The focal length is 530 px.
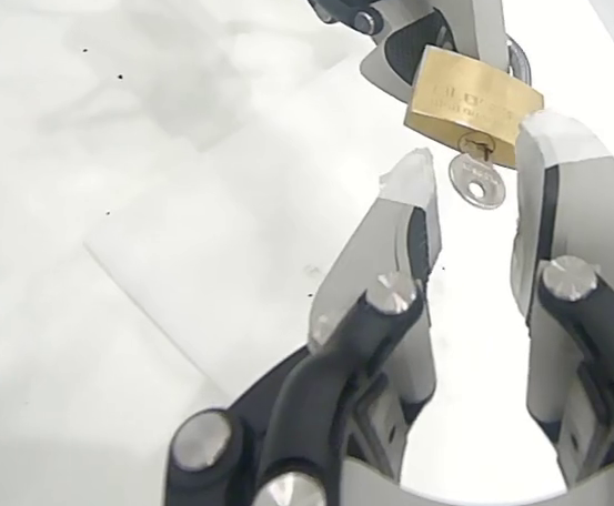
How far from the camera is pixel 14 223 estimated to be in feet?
1.02

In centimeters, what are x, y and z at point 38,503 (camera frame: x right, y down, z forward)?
(-11.9, 11.2, 29.4)

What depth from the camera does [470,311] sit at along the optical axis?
14.04 inches

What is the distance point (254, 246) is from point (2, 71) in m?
0.17

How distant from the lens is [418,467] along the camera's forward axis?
1.080 ft

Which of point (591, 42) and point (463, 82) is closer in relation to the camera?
point (463, 82)

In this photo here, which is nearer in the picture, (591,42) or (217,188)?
(217,188)

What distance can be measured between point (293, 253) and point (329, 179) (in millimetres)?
54

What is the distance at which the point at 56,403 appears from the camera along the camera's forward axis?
0.30m

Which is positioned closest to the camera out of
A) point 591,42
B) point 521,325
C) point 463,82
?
point 463,82

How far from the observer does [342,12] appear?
0.18m

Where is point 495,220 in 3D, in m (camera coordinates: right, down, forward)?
(0.138, -0.022, 0.377)

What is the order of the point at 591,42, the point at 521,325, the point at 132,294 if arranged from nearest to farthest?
the point at 132,294 → the point at 521,325 → the point at 591,42

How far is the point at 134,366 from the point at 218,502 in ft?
0.81

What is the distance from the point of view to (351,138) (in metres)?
0.36

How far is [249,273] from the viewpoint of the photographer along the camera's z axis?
32.9 centimetres

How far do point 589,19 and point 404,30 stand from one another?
40.9cm

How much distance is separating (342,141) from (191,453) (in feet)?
0.97

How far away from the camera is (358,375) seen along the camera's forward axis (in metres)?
0.09

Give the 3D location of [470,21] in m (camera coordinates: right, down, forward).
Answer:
(0.050, -0.073, 0.154)

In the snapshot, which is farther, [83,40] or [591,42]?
[591,42]

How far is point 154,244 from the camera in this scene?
1.059ft

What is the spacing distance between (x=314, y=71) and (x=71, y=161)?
0.506 feet
